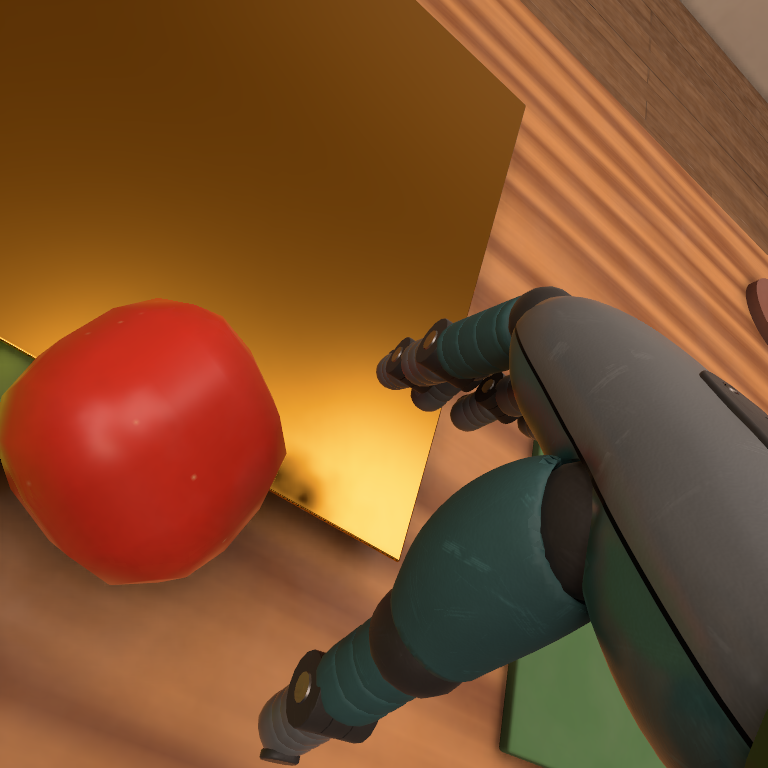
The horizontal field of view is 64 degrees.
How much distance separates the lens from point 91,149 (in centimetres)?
25.9

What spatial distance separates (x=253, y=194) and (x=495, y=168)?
0.21m

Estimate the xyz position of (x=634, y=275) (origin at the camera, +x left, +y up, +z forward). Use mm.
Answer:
(-223, 97, 546)

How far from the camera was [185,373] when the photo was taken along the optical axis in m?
0.18

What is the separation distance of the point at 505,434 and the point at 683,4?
137.83 inches

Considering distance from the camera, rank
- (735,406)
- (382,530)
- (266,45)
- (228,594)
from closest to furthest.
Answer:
(735,406) → (228,594) → (382,530) → (266,45)

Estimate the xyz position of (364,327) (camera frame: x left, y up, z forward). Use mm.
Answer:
(10, 28, 309)

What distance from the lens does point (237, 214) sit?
0.952ft

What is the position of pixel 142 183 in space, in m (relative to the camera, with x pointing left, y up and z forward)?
(0.105, 0.087, 0.267)

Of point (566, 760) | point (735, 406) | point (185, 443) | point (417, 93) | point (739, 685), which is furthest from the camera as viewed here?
point (417, 93)

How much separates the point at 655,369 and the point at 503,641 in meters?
0.05

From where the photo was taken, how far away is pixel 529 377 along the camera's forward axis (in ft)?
0.39

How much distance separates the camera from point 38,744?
7.64 inches

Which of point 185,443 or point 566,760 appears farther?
point 566,760

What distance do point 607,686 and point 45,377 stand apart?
0.32 m

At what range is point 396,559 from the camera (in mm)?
269

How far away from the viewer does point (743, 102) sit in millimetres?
2944

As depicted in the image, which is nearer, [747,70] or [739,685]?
[739,685]

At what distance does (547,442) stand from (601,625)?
3.4cm

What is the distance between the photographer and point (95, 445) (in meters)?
0.17

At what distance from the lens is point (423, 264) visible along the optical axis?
1.159 feet

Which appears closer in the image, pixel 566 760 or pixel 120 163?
pixel 120 163
